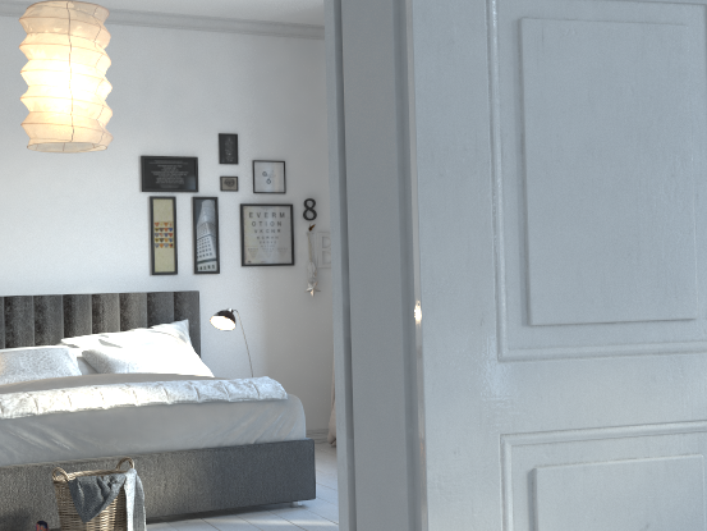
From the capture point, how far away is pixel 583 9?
1838 millimetres

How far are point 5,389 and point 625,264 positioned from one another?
14.3 feet

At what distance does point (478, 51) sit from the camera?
1.78 metres

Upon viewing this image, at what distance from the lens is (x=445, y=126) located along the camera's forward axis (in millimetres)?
1766

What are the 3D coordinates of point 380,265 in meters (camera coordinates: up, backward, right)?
(0.00, -1.89, 0.05)

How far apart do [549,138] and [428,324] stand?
0.36 metres

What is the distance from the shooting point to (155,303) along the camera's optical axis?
23.5 feet

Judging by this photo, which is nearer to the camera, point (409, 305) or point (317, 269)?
point (409, 305)

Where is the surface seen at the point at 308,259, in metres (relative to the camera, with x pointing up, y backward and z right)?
(0.04, -7.73, -0.30)

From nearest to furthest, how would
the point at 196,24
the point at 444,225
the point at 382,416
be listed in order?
1. the point at 444,225
2. the point at 382,416
3. the point at 196,24

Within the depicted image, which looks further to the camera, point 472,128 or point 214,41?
point 214,41

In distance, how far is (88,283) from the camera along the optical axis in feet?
23.5

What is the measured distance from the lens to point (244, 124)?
7.58m

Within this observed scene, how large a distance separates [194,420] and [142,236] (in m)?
2.43

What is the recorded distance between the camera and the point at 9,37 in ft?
23.1

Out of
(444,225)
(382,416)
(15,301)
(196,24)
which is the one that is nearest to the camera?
(444,225)

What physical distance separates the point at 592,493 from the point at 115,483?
10.00ft

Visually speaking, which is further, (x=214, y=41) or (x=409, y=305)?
(x=214, y=41)

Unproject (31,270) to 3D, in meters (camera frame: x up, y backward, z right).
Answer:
(-0.03, -7.03, -1.96)

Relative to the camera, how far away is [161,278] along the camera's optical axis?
7336 millimetres

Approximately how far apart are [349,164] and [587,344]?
0.53 m

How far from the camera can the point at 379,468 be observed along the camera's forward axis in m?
1.91

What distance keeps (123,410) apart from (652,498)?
3562mm
